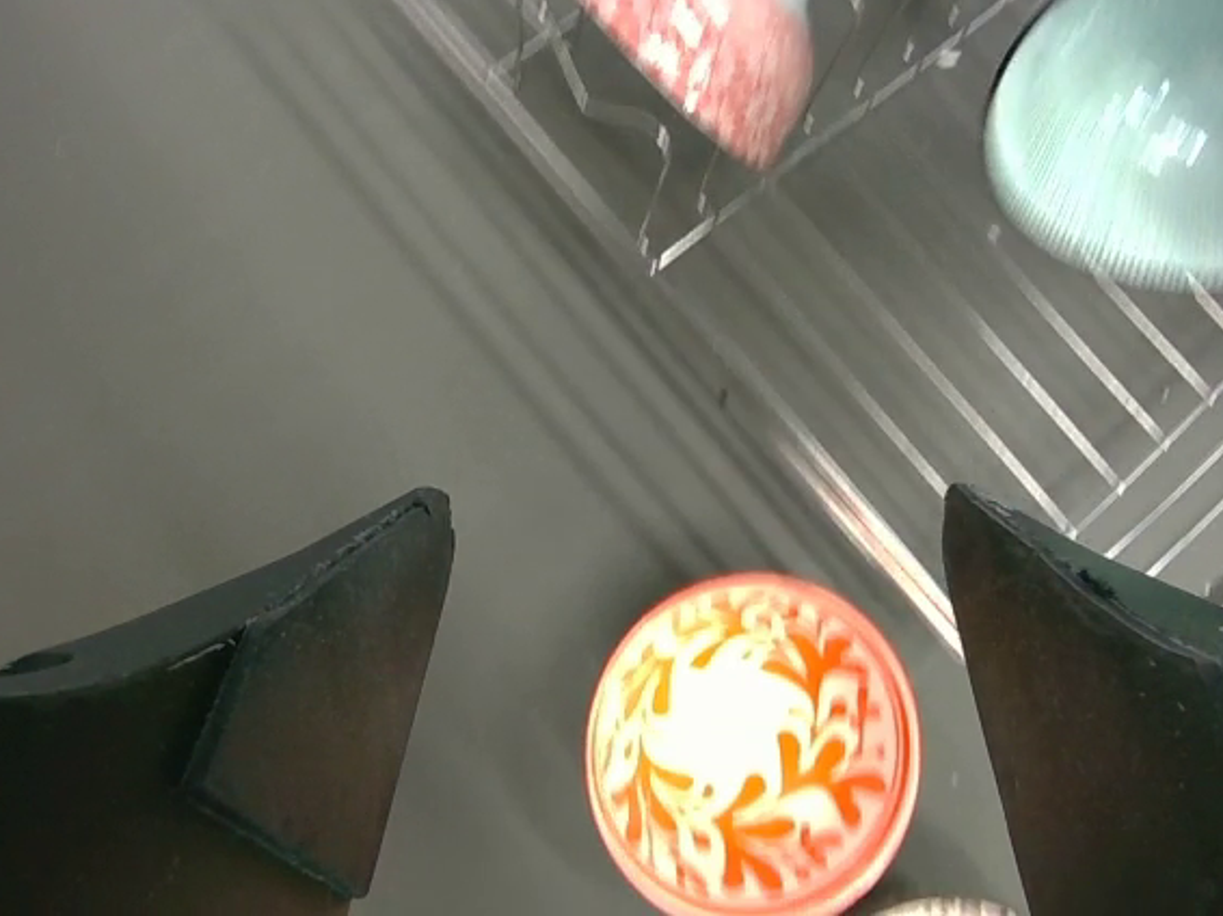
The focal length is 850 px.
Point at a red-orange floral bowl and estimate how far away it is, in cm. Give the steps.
Location: (753, 765)
Endpoints: (584, 744), (919, 744)
Span in pixels = 919 − 584 = 335 px
Real span ≈ 11.5 cm
Distance = focal length × real span ÷ span in pixels = 850 × 11.5 ÷ 335 = 29.2 cm
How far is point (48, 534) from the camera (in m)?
0.331
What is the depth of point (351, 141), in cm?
37.0
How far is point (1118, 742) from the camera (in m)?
0.086
